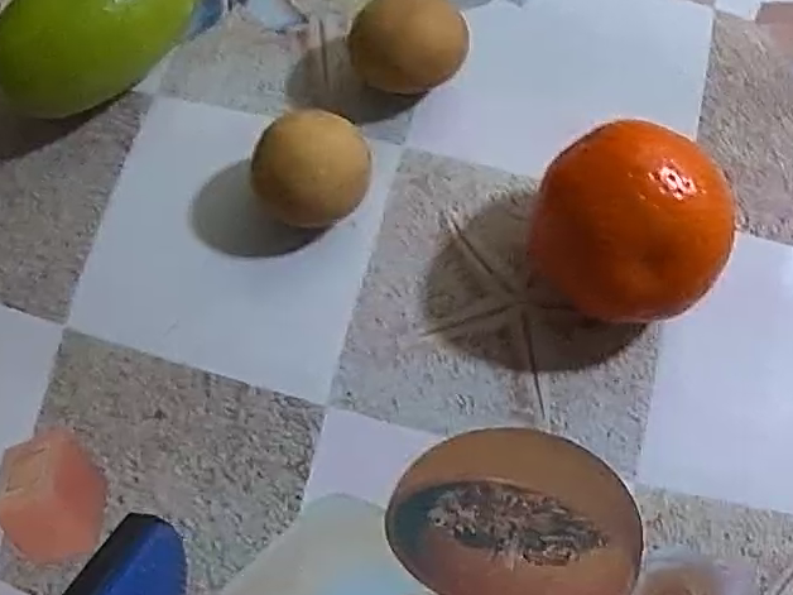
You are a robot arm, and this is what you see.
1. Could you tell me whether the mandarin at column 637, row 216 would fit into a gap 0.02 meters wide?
no
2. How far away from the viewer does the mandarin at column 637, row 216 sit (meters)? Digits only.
0.138
